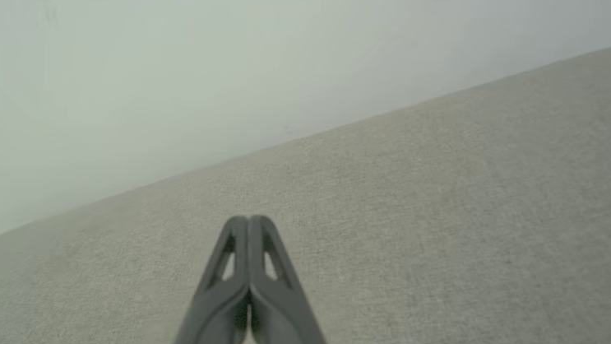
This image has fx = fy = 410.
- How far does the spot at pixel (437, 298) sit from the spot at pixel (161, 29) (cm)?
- 53.9 centimetres
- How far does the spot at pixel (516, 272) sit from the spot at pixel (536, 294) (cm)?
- 1.7 centimetres
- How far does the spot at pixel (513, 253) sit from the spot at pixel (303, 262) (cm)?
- 13.9 centimetres
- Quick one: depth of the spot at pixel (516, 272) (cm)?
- 25.4 centimetres
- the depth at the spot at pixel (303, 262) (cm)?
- 31.0 centimetres
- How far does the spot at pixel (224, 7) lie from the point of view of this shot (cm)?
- 58.0 centimetres
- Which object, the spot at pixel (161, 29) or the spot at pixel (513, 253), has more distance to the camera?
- the spot at pixel (161, 29)
